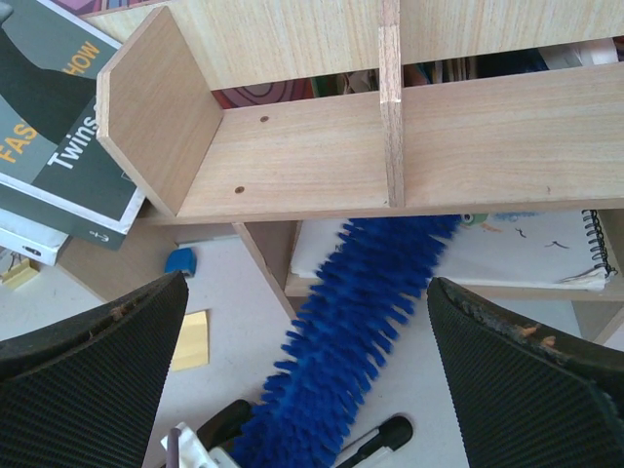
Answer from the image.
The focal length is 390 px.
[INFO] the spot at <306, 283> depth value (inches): 15.9
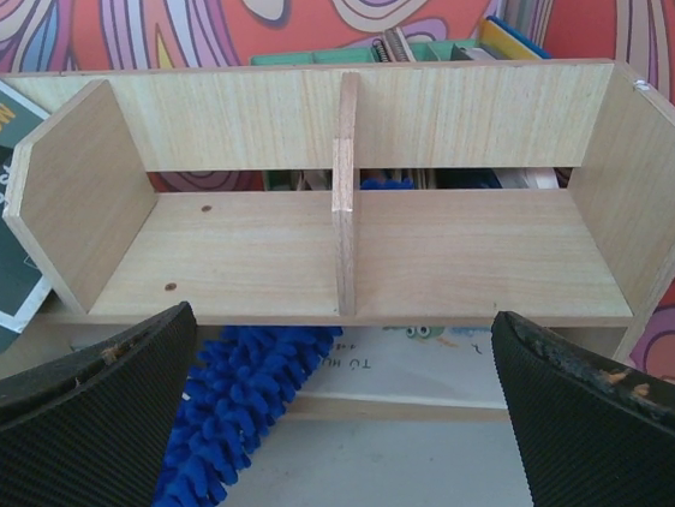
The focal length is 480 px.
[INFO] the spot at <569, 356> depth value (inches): 4.0
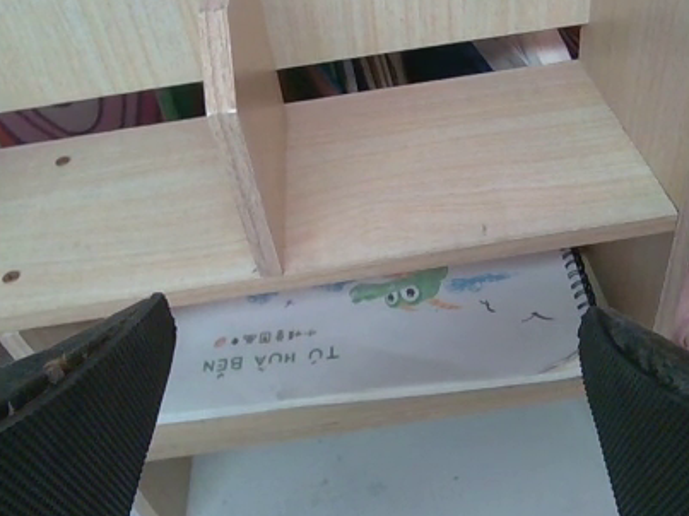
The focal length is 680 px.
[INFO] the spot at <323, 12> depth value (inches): 14.2
